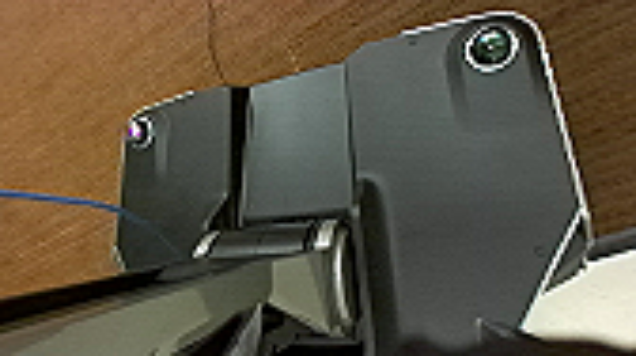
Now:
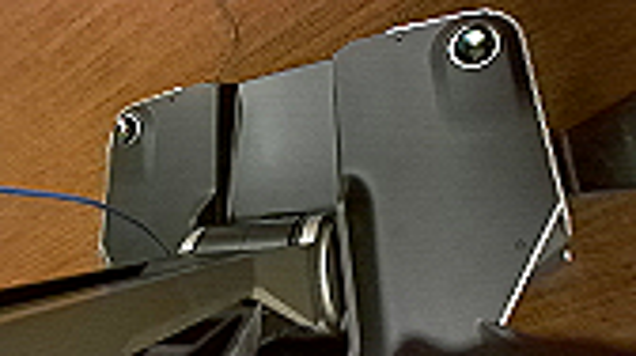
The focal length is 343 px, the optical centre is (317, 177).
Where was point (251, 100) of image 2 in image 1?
[262, 104]
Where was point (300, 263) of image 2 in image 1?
[316, 268]
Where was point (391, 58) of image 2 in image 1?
[405, 61]
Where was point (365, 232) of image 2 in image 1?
[380, 237]
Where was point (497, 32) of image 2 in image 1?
[516, 35]
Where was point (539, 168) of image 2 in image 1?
[558, 172]
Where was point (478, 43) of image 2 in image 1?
[495, 47]
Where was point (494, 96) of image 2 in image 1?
[510, 99]
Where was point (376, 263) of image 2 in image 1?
[391, 268]
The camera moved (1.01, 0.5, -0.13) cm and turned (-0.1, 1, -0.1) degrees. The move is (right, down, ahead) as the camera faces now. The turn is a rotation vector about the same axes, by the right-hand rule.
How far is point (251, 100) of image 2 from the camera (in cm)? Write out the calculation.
Same point in image 1: (262, 104)
Lens distortion: small
With the camera's turn undone = (262, 104) rotated by (0.1, -1, 0.1) degrees = (256, 103)
Disparity in x = 256 − 251 = 5 px, too small to triangulate
Estimated depth ≈ 55.2 cm
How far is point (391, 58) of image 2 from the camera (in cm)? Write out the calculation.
Same point in image 1: (405, 61)
Lens distortion: small
With the camera's turn undone = (405, 61) rotated by (0.1, -1, 0.1) degrees = (399, 61)
Disparity in x = 399 − 391 = 8 px, too small to triangulate
Estimated depth ≈ 44.7 cm
